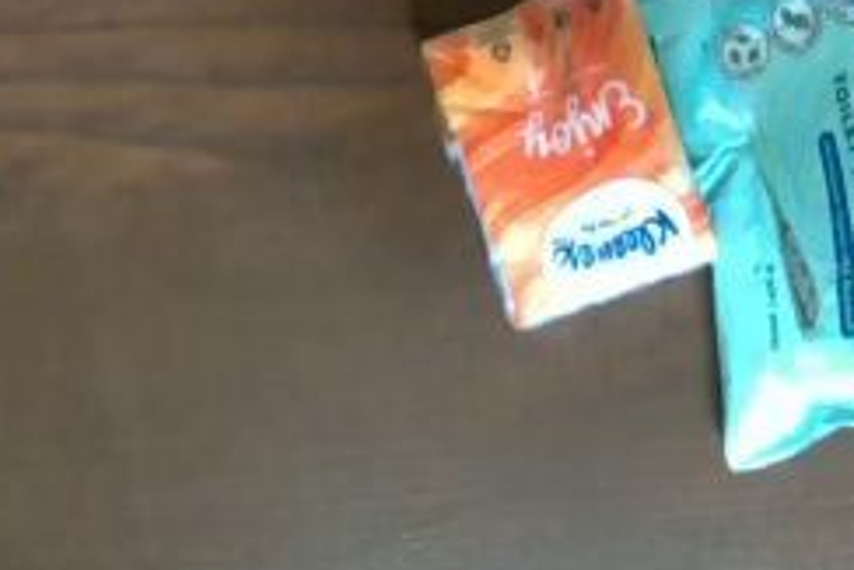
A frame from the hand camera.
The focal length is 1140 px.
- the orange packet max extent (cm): 7.3
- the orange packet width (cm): 5.0
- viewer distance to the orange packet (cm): 27.1
